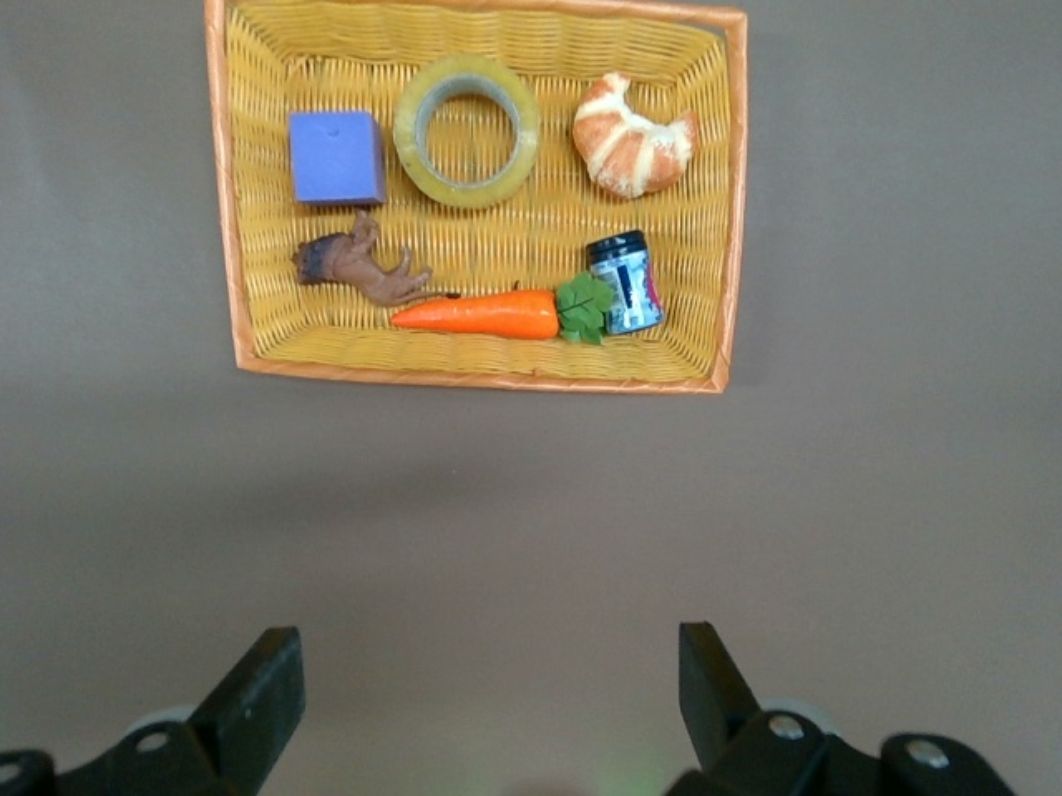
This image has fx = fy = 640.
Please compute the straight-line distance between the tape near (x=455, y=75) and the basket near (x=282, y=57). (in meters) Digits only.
0.144

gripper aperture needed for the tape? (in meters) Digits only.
0.108

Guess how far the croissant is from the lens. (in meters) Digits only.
0.494

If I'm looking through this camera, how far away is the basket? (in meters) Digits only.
0.503

